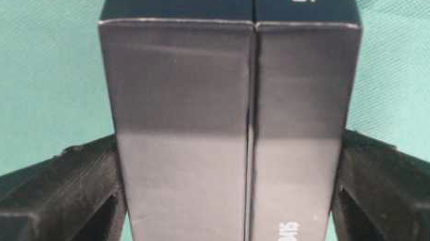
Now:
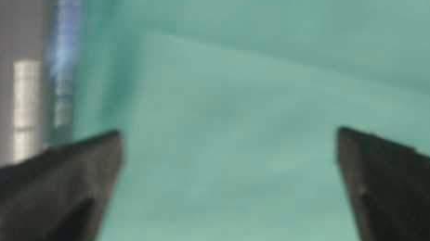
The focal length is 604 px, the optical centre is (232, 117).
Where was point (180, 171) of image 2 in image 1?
out of view
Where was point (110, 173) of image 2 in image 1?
on the gripper
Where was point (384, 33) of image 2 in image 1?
out of view
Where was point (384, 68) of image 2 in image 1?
out of view
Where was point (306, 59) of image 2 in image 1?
out of view
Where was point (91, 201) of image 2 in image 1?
on the gripper
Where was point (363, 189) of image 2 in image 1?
on the gripper
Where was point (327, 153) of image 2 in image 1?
out of view
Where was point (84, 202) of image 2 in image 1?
on the gripper
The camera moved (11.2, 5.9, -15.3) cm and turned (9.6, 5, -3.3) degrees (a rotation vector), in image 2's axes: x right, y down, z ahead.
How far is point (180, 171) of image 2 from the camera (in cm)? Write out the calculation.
Match in image 1: out of view, so can't triangulate
Depth ≈ 43.0 cm
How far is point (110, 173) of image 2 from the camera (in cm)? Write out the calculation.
Match in image 1: it moves with the camera, so can't triangulate
Depth ≈ 15.2 cm
